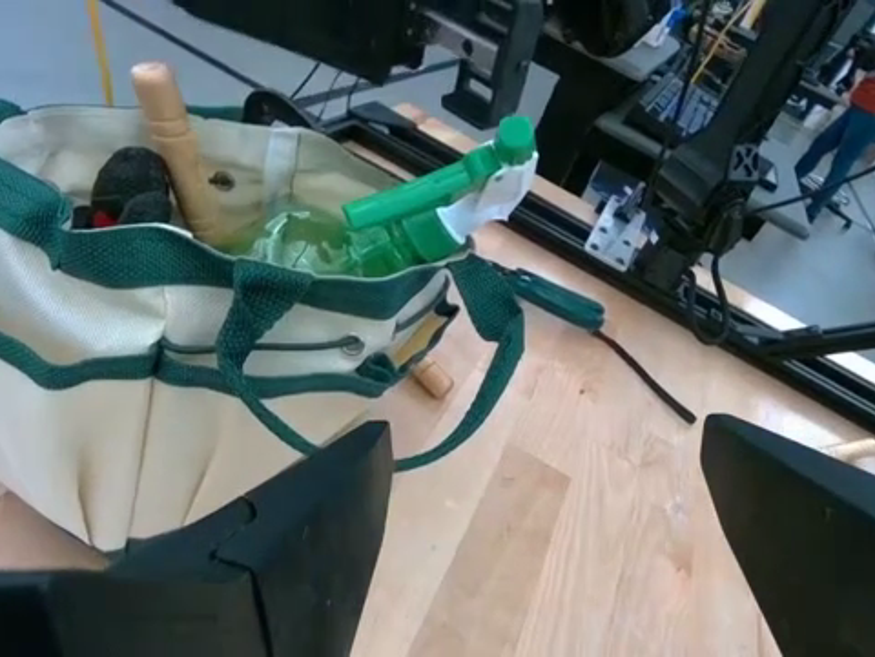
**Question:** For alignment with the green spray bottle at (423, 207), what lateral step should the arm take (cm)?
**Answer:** 3.6 cm to the left

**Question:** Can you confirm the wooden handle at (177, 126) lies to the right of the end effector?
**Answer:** no

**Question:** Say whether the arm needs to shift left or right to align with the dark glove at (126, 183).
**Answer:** left

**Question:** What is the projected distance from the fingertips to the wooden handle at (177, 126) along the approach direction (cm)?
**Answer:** 16.2 cm

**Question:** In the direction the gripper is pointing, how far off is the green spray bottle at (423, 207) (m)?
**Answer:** 0.136 m

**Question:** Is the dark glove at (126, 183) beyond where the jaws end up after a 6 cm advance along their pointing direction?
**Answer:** yes

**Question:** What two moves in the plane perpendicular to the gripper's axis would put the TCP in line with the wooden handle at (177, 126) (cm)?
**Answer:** 14.1 cm to the left, 5.3 cm up

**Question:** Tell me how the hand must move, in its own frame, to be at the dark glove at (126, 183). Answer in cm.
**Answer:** 15.5 cm to the left, 3.2 cm up, 14.2 cm forward

